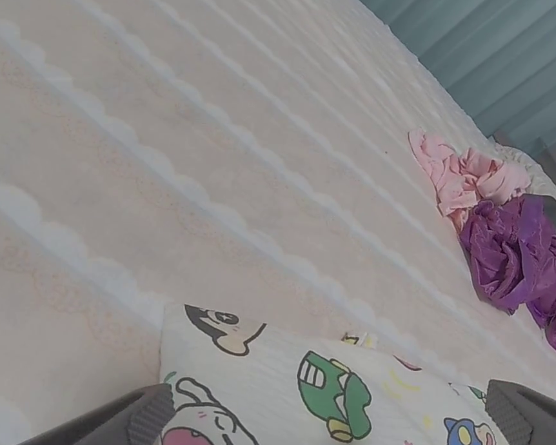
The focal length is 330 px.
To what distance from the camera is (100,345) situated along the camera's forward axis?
13.3 cm

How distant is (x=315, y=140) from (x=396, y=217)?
117mm

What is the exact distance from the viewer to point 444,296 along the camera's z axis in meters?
0.315

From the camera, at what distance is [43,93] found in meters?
0.174

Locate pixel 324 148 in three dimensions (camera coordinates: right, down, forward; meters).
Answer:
(0.044, -0.072, 0.320)

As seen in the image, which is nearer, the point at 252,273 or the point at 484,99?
the point at 252,273

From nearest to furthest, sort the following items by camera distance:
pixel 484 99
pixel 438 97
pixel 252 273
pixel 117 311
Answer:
pixel 117 311 → pixel 252 273 → pixel 438 97 → pixel 484 99

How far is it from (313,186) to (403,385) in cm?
16.9

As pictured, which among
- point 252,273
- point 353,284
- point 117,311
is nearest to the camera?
point 117,311

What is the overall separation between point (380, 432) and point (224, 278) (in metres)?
0.116

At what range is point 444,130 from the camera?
2.240 ft

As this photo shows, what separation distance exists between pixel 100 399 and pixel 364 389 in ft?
0.415

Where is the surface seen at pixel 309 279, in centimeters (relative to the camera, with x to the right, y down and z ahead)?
(2.1, 3.8, 22.3)

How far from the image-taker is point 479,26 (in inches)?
44.64

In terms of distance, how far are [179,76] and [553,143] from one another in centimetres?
190.9

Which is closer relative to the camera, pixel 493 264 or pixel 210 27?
pixel 210 27

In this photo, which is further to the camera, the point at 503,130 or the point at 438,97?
the point at 503,130

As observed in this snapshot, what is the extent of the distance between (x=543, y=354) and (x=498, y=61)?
1.335 m

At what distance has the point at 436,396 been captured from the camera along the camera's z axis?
0.188 m

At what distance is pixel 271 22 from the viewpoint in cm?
41.2

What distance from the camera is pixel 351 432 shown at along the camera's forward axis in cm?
13.9

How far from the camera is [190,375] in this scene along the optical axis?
137mm

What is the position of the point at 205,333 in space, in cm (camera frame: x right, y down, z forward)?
(-3.6, 5.3, 15.6)
